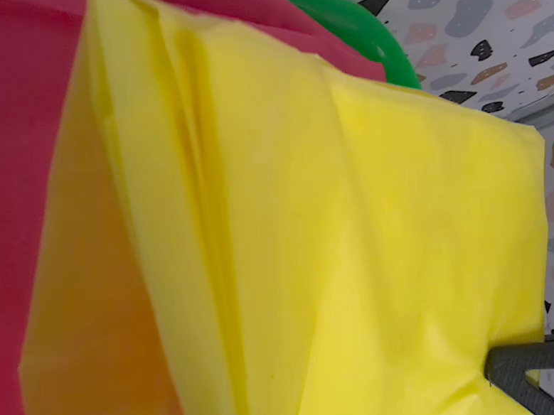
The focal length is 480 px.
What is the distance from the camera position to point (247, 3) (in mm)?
232

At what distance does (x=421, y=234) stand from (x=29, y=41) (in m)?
0.142

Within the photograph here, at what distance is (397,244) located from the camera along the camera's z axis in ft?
0.514

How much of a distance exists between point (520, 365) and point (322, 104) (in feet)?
0.505

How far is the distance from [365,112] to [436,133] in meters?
0.039

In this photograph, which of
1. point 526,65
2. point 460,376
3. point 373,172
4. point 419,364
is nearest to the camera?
point 373,172

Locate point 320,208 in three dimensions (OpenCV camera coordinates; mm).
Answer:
(10, 1, 116)

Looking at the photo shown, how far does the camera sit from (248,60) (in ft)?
0.318

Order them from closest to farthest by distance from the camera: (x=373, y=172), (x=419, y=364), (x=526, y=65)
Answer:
(x=373, y=172), (x=419, y=364), (x=526, y=65)

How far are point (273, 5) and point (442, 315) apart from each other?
158 mm

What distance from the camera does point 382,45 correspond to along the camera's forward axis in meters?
0.323

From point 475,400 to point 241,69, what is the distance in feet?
0.571

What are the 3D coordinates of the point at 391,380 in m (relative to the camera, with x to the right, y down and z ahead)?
(0.037, 0.053, 0.154)

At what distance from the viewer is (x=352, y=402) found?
0.436 feet

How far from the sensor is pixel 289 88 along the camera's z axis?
0.105 meters

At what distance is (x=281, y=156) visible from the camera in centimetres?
10.3

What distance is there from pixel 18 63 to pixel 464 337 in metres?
0.190

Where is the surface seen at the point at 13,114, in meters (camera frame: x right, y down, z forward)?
(-0.084, -0.027, 0.152)

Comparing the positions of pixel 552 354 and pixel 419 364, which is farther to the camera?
pixel 552 354

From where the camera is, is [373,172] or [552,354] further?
[552,354]

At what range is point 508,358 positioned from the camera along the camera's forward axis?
0.667ft

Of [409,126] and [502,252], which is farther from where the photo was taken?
[502,252]

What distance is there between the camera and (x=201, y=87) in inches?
3.54
